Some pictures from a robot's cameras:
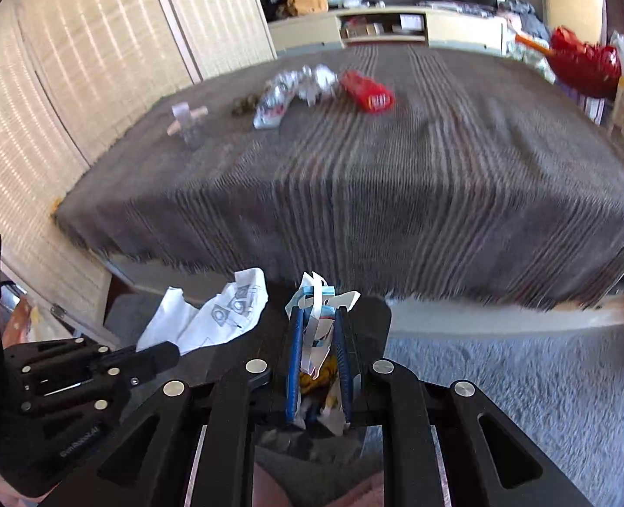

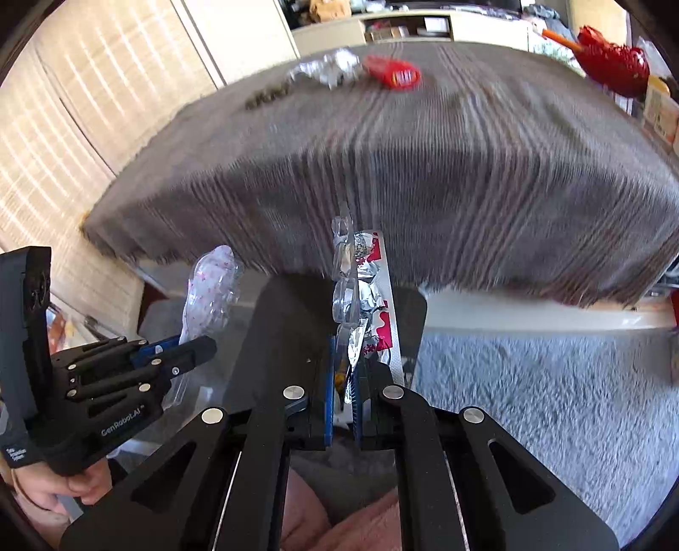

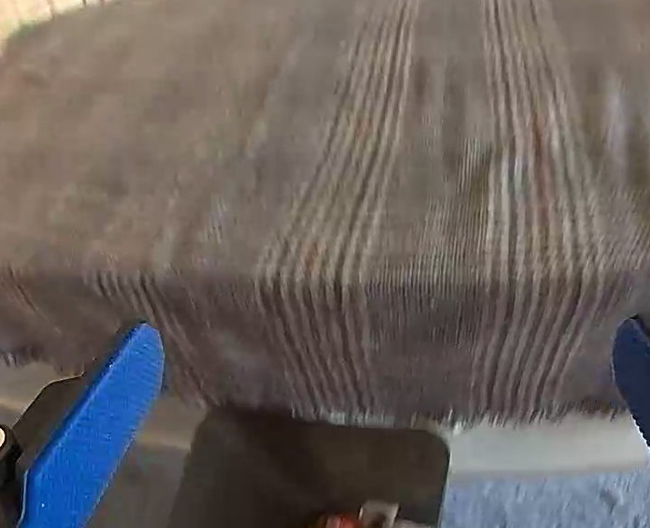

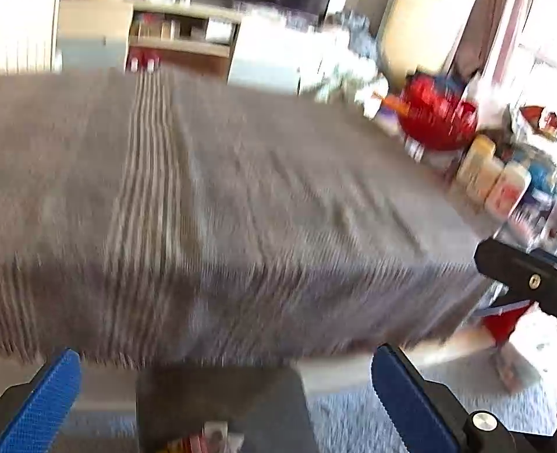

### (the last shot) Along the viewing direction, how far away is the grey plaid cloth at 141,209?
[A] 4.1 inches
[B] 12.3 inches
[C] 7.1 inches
B

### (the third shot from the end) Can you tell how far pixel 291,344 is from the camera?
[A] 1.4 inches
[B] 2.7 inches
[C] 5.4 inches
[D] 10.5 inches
D

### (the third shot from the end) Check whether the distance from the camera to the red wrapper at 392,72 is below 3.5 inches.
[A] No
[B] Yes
A

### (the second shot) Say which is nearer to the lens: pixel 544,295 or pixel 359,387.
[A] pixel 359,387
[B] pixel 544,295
A

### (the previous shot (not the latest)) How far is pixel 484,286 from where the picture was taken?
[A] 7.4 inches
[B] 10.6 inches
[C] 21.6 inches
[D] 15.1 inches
B

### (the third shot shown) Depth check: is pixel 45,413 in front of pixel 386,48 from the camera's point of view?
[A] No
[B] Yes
B

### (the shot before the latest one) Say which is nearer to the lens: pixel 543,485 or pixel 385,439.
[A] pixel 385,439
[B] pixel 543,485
A

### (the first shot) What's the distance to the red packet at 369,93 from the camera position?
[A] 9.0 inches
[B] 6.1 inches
A

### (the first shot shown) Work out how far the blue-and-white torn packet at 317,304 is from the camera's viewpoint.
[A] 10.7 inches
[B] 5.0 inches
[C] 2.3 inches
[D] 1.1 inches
B

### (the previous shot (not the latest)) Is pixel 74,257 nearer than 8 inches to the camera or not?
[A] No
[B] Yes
A

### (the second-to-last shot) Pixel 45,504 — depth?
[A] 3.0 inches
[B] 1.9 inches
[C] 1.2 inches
A

